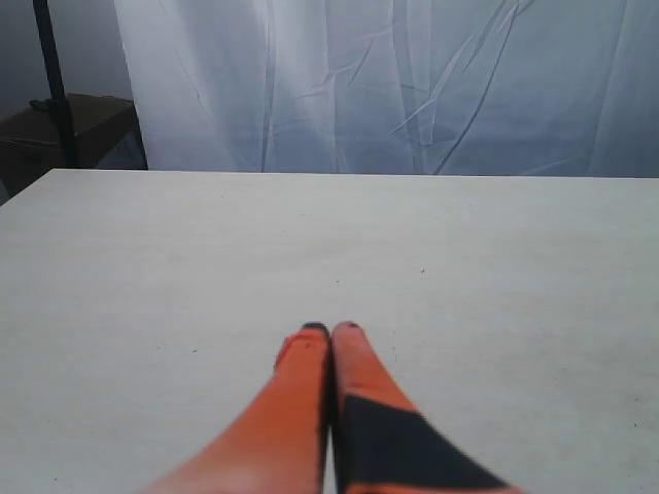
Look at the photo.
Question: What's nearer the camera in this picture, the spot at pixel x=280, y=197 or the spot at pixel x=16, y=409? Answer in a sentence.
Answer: Between the spot at pixel x=280, y=197 and the spot at pixel x=16, y=409, the one closer to the camera is the spot at pixel x=16, y=409.

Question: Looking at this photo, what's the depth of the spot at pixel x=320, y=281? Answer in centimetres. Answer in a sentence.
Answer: Looking through the camera, the spot at pixel x=320, y=281 is about 47.8cm away.

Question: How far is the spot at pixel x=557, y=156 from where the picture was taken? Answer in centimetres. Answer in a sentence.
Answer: The range from the camera to the spot at pixel x=557, y=156 is 82.2cm.

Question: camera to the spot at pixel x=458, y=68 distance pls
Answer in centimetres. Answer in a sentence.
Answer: Seen from the camera, the spot at pixel x=458, y=68 lies at a depth of 76.8cm.

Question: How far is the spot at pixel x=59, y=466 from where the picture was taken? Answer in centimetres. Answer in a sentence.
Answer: The spot at pixel x=59, y=466 appears at a camera distance of 31.0cm.

